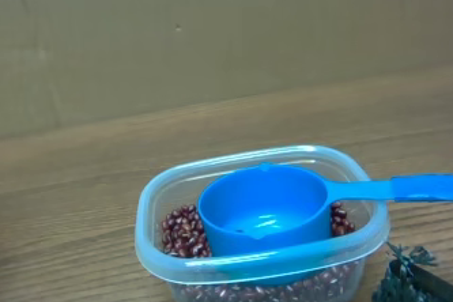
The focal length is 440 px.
Find the depth of the scoop at (267, 203).
33.4 cm

is the scoop at (267, 203) on the gripper's right side
yes

